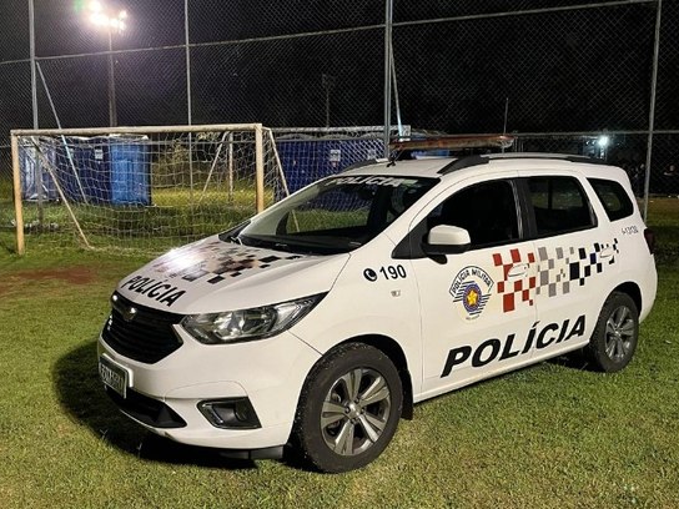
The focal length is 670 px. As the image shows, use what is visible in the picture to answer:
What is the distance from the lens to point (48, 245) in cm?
1195

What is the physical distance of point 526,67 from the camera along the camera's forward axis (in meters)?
28.1

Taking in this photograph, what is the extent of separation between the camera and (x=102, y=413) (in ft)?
14.1

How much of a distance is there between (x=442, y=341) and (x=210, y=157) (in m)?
10.7

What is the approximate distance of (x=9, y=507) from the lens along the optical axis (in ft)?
10.5

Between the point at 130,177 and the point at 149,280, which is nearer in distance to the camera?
the point at 149,280

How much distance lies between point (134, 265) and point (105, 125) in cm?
1604

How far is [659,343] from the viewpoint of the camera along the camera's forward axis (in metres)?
5.74

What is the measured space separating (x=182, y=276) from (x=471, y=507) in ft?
6.21

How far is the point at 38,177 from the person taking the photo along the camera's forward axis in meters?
12.2

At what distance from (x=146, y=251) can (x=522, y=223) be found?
25.5 feet

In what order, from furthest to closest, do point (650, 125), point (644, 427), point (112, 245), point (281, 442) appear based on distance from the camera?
point (112, 245) → point (650, 125) → point (644, 427) → point (281, 442)

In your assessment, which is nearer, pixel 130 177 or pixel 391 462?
pixel 391 462

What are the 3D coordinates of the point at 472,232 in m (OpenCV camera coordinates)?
(0.83, -0.14, 4.13)

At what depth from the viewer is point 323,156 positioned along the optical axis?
55.0 feet

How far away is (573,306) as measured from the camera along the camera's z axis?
446 cm

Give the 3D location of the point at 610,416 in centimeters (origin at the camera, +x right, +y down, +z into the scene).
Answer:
(171, 102, 415)

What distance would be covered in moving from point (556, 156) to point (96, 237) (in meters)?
9.71

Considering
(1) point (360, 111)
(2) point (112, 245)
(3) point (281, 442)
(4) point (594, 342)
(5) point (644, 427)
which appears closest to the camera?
(3) point (281, 442)

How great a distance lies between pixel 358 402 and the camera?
3.48 m

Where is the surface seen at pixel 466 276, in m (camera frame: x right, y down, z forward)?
(0.73, 0.13, 3.83)

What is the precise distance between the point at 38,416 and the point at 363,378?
7.18 ft

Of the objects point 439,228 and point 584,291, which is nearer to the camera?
point 439,228
